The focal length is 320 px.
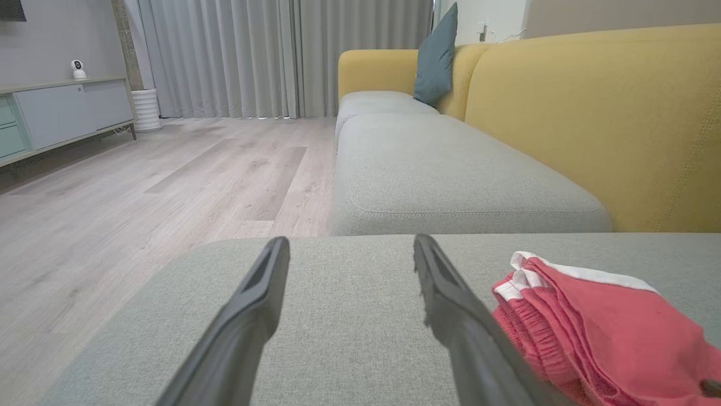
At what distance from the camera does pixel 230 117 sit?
363.9cm

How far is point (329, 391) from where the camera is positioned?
22.4 cm

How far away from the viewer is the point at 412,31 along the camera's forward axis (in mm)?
3454

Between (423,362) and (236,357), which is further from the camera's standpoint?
(423,362)

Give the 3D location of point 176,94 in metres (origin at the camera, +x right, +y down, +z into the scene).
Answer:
(-2.064, -1.220, 3.530)

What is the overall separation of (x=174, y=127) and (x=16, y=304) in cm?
265.6

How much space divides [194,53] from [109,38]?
2.674 ft

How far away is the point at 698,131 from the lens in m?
0.539

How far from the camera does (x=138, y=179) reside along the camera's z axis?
173.7 cm

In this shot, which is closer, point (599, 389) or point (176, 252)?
point (599, 389)

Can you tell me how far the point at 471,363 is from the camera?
0.221 feet

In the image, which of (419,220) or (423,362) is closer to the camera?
(423,362)

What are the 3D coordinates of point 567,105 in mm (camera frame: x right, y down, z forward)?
(543, -255, 853)

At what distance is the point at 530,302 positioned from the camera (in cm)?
22.5

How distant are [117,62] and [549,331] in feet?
12.254

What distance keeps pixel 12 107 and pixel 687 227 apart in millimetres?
2694

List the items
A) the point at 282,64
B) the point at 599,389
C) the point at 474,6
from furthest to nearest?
the point at 282,64 → the point at 474,6 → the point at 599,389

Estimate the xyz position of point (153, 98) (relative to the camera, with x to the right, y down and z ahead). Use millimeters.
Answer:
(-1901, -961, 2862)

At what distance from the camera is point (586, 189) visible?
2.500 ft

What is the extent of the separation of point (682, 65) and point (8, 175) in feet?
9.733

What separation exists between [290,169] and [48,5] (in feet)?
7.049

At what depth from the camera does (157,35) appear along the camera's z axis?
329.4 cm

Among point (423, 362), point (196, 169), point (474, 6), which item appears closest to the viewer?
point (423, 362)
